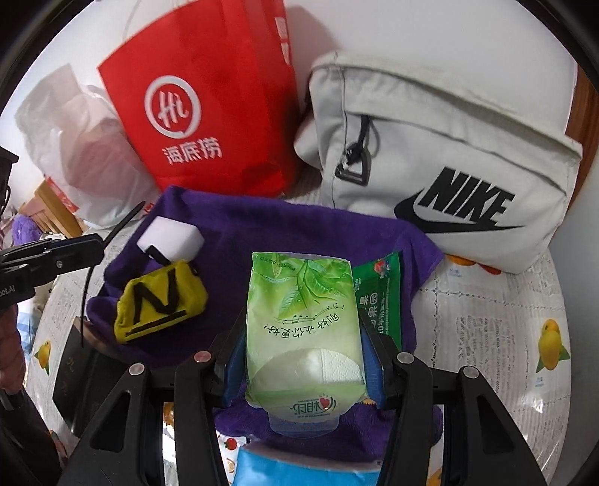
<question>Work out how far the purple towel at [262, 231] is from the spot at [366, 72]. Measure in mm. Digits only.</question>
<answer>199</answer>
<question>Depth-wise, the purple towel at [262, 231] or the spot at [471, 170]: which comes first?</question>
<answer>spot at [471, 170]</answer>
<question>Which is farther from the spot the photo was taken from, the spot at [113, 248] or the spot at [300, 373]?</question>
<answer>spot at [113, 248]</answer>
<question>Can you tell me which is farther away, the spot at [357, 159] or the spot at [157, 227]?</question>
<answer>spot at [157, 227]</answer>
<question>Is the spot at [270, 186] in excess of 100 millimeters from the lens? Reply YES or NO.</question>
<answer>YES</answer>
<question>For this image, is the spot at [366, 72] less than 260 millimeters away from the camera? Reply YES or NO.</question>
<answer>YES</answer>
